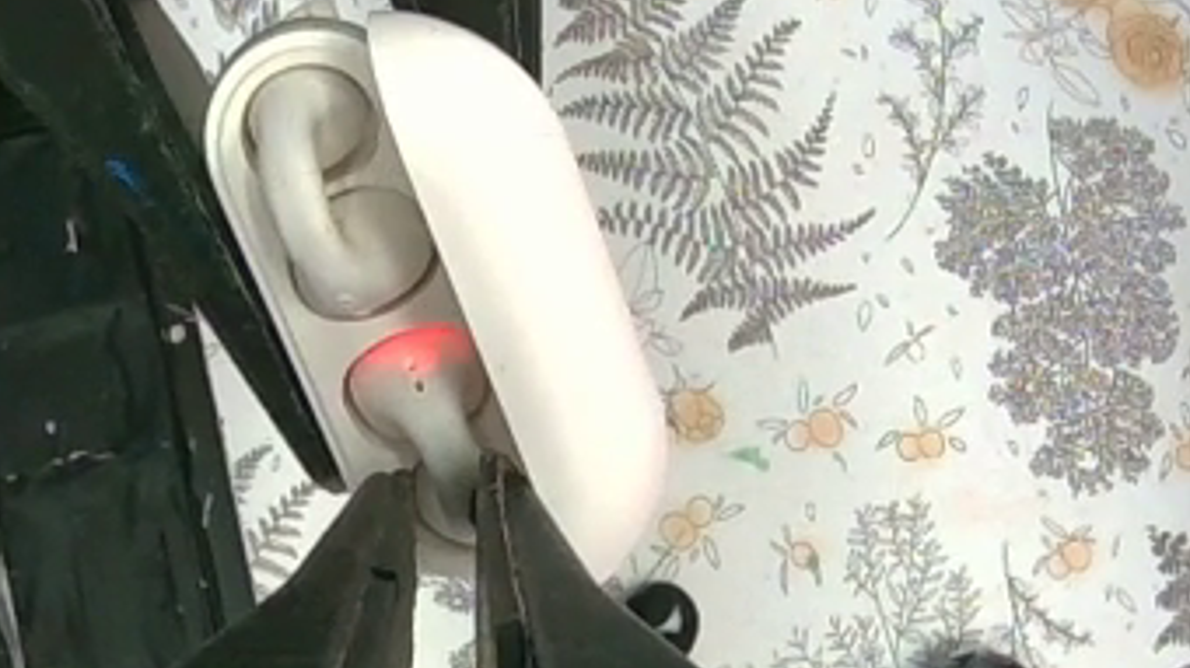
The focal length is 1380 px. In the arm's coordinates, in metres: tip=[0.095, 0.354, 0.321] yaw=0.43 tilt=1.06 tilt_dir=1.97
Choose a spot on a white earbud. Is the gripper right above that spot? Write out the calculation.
White earbud: at (358, 246)
Spot straight below the gripper: (442, 502)
Error right in the image ≈ -0.009 m
Error up in the image ≈ 0.027 m
Image right, in the arm's axes = (cos(yaw), sin(yaw)) = (cos(0.43), sin(0.43)) = (0.909, 0.417)
Image up, in the arm's axes = (-sin(yaw), cos(yaw)) = (-0.417, 0.909)
Move = error right * image right + error up * image up = -0.009 * (0.909, 0.417) + 0.027 * (-0.417, 0.909) = (-0.019, 0.021) m
New position = tip + move = (0.095, 0.354) + (-0.019, 0.021) = (0.076, 0.375) m
Length of the move = sqrt((-0.019)^2 + 0.021^2) = 0.028 m
Lined up (within 0.02 m)? 0.028 >= 0.02, so no
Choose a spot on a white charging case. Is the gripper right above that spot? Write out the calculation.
White charging case: at (467, 141)
Spot straight below the gripper: (442, 502)
Error right in the image ≈ 0.002 m
Error up in the image ≈ 0.032 m
Image right, in the arm's axes = (cos(yaw), sin(yaw)) = (cos(0.43), sin(0.43)) = (0.909, 0.417)
Image up, in the arm's axes = (-sin(yaw), cos(yaw)) = (-0.417, 0.909)
Move = error right * image right + error up * image up = 0.002 * (0.909, 0.417) + 0.032 * (-0.417, 0.909) = (-0.012, 0.030) m
New position = tip + move = (0.095, 0.354) + (-0.012, 0.030) = (0.083, 0.384) m
Length of the move = sqrt((-0.012)^2 + 0.030^2) = 0.032 m
Lined up (within 0.02 m)? 0.032 >= 0.02, so no
